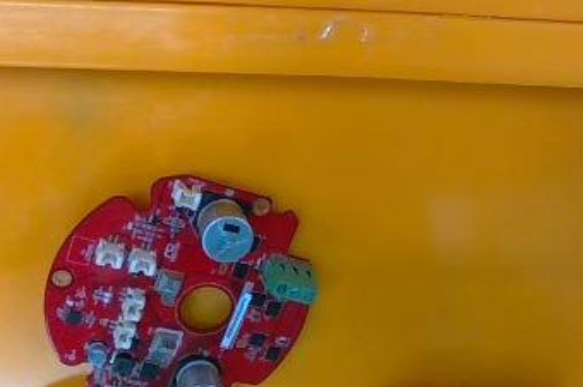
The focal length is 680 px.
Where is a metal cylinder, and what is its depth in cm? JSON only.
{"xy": [223, 232], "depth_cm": 20.8}
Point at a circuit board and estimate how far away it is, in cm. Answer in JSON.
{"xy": [120, 293], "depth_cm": 22.7}
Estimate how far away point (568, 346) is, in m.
0.261
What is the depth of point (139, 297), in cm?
22.4
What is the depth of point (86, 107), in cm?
21.6
